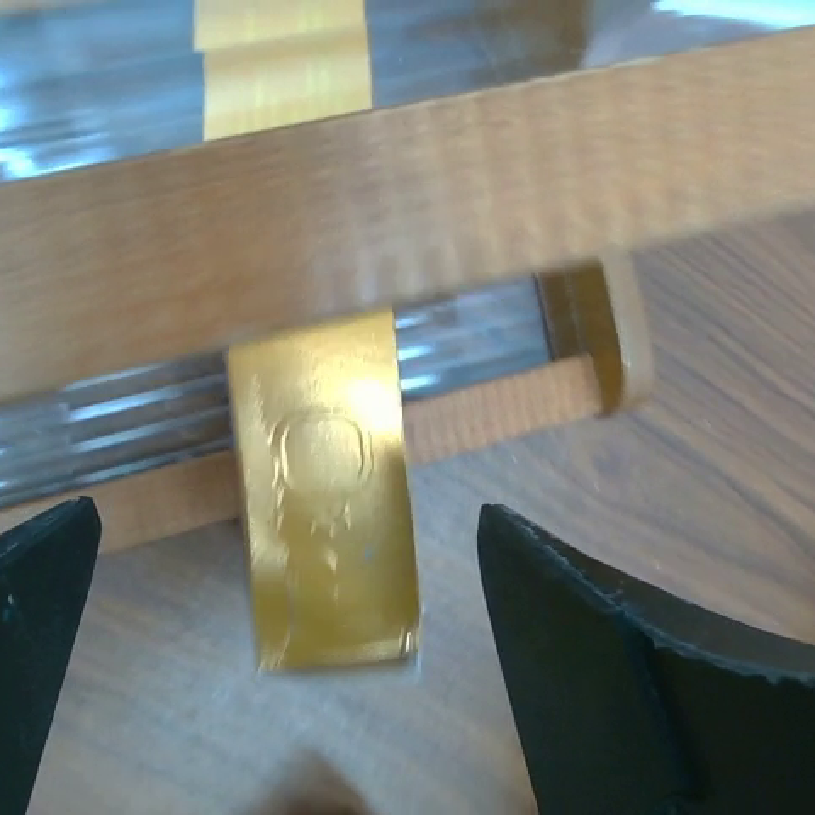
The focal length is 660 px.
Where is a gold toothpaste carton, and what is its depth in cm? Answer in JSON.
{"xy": [320, 494], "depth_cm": 15.3}
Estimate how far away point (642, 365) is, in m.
0.201
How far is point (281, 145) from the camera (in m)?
0.063
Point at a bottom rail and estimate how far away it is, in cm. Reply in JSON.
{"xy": [275, 223], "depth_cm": 6.5}
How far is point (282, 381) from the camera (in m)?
0.152
